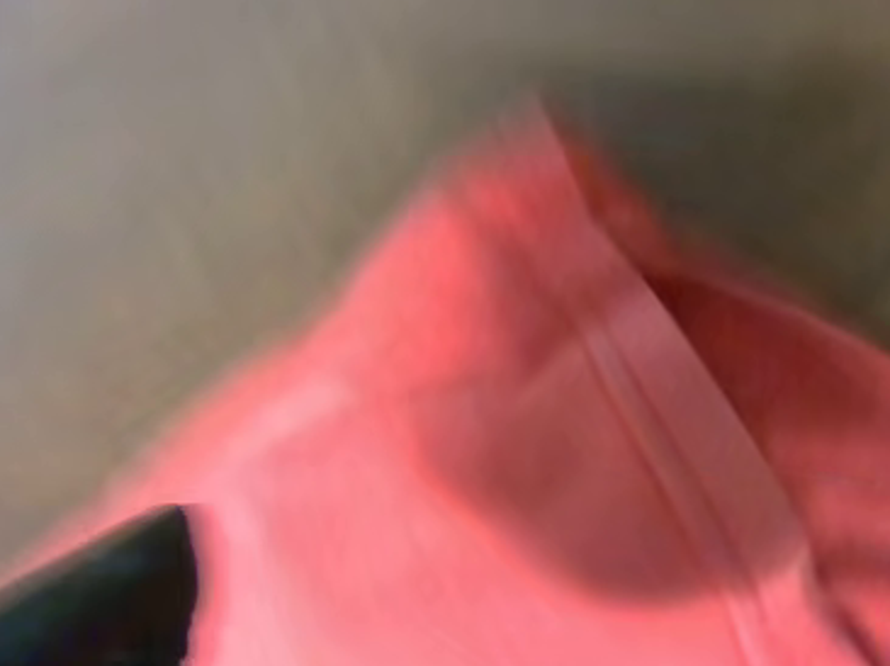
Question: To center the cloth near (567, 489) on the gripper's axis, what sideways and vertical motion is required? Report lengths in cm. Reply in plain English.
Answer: To center the cloth near (567, 489) on the tool axis, the gripper moves 0.2 centimetres right and 4.0 centimetres down.

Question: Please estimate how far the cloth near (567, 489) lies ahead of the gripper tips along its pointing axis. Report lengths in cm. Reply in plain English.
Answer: Along the tool axis, the cloth near (567, 489) sits beyond the tool tip by 6.3 centimetres.

